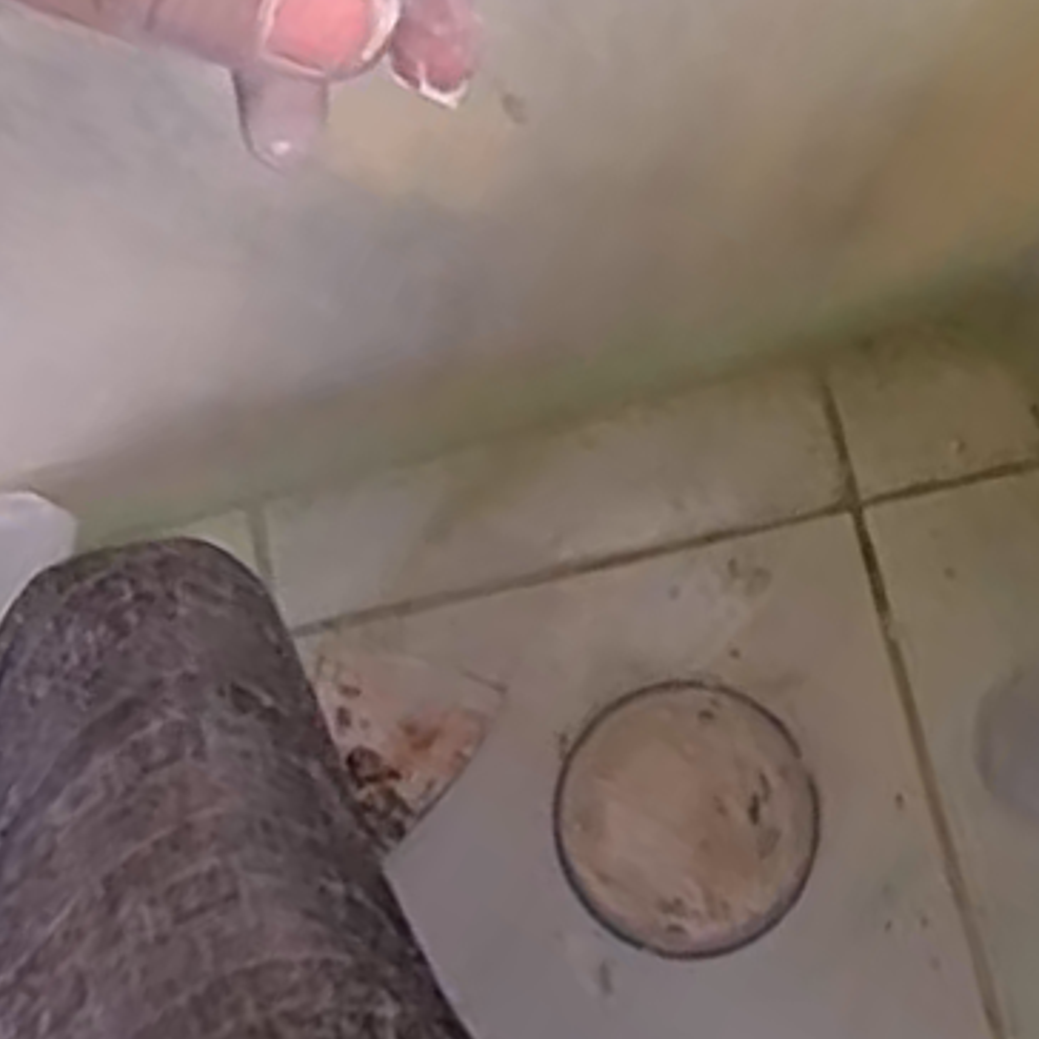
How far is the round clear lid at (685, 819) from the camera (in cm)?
79.2
